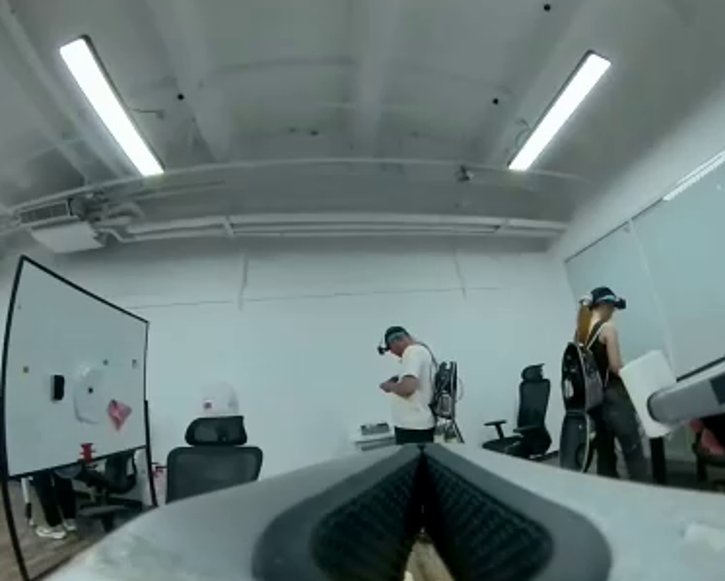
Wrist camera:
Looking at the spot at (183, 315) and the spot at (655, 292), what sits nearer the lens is the spot at (655, 292).
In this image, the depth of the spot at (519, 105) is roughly 227 centimetres.
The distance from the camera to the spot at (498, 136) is 276 centimetres.
